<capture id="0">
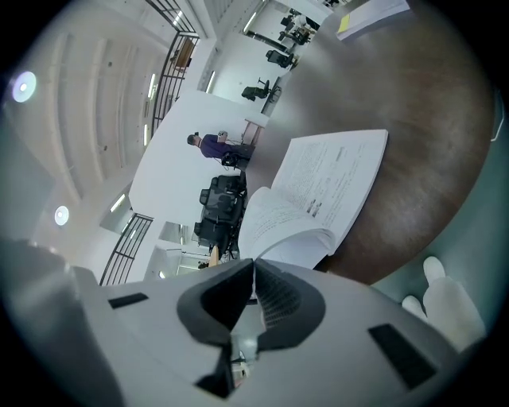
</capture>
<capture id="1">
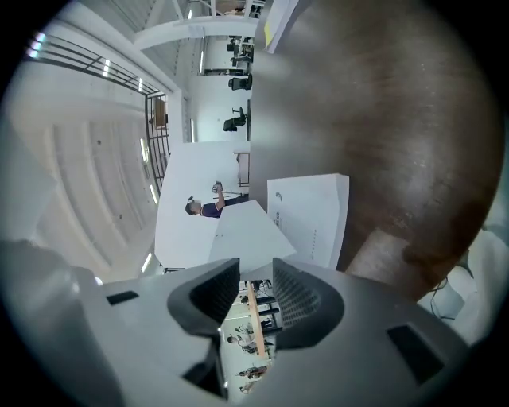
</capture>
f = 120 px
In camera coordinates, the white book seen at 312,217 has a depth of 0.2 metres.
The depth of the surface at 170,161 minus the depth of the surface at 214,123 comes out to -1.8 metres.
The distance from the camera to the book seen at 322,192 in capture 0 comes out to 0.2 metres.
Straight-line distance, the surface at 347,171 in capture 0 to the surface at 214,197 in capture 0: 2.5 metres.
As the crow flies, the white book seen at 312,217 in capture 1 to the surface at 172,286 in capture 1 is 0.2 metres.
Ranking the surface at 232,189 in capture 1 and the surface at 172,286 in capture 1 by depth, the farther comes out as the surface at 232,189 in capture 1.
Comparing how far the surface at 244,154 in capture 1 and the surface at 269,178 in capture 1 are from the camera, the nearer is the surface at 269,178 in capture 1.
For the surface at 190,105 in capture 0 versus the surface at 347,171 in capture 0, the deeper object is the surface at 190,105 in capture 0.
